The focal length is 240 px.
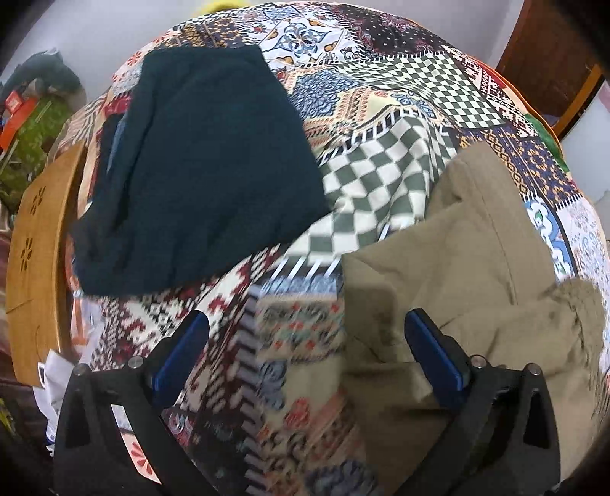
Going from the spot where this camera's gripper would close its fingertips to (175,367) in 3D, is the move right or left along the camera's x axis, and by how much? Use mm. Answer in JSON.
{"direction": "left", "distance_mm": 45}

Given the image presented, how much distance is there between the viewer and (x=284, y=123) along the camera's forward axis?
20.2 centimetres

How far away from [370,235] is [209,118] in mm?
195

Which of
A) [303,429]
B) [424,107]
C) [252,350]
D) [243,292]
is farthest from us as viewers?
[424,107]

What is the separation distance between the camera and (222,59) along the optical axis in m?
0.223

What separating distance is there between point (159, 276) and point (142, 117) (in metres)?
0.175

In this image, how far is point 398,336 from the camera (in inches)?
3.80

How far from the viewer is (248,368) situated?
0.104m

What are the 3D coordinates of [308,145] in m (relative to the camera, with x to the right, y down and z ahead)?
(0.002, -0.084, 0.185)

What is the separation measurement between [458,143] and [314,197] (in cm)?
15.5

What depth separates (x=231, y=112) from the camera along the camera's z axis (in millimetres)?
207

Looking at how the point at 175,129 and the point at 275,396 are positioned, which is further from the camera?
the point at 175,129

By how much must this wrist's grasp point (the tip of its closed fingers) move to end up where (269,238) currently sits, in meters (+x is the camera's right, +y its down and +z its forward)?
(-0.026, -0.040, 0.038)

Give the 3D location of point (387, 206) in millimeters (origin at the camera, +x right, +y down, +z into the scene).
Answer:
(51, -25, 140)

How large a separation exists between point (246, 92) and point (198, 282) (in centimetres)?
21.2

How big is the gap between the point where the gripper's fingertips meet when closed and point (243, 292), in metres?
0.051

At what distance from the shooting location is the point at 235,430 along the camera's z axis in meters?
0.087

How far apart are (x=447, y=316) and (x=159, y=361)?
0.128 m

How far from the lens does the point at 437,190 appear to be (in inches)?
5.28

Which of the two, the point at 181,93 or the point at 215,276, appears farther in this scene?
the point at 181,93

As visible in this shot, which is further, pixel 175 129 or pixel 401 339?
pixel 175 129

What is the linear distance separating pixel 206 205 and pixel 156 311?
4.65 inches

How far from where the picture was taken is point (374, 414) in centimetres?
7.9

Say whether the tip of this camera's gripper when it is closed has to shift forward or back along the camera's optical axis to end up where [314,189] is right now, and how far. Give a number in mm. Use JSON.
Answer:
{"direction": "forward", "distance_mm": 35}

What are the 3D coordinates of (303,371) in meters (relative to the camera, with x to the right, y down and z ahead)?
(-0.001, 0.058, 0.096)

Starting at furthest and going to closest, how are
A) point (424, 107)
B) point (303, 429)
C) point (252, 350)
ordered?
point (424, 107)
point (252, 350)
point (303, 429)

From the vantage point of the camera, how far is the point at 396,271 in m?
0.108
